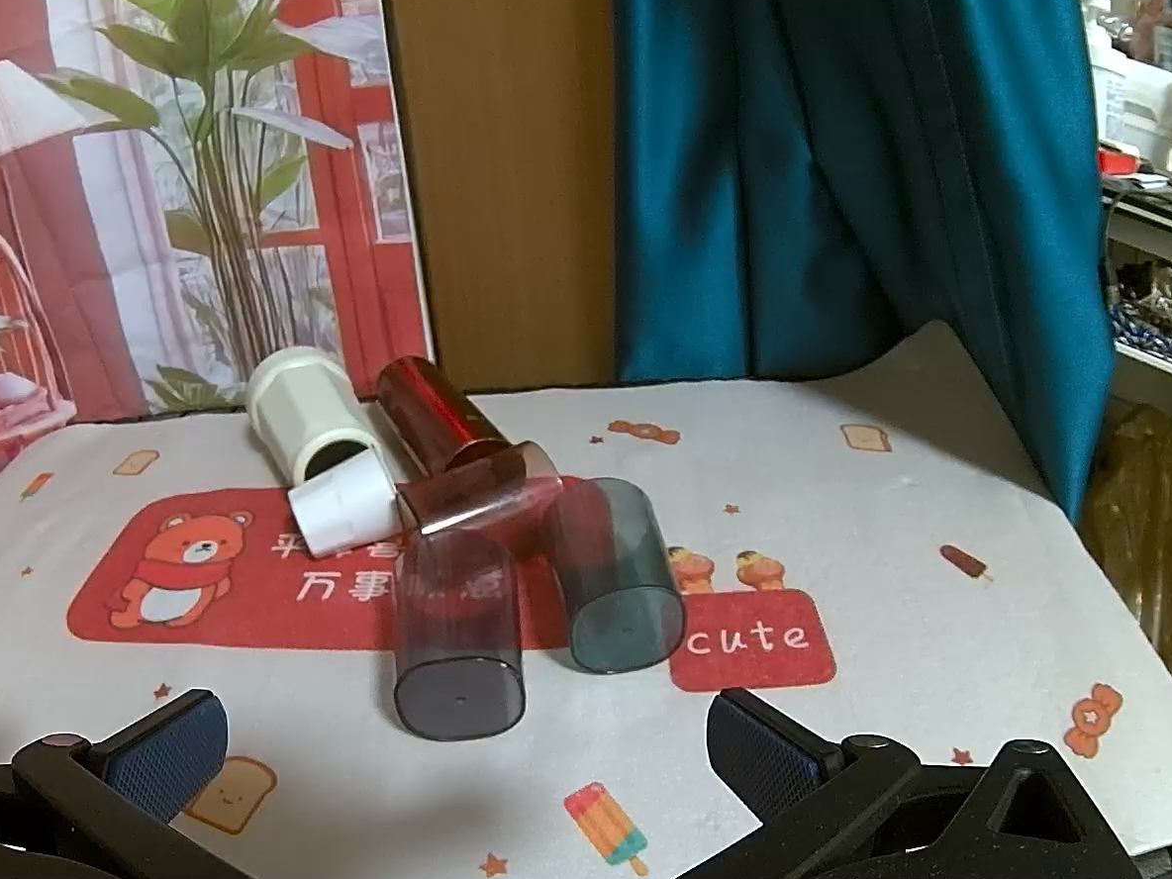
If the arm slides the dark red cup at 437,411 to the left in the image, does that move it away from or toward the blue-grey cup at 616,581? away from
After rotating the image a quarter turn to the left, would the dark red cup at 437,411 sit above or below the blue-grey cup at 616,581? below
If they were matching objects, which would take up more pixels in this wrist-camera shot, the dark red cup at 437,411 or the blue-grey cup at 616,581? the blue-grey cup
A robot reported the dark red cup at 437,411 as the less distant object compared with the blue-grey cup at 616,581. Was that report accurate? no
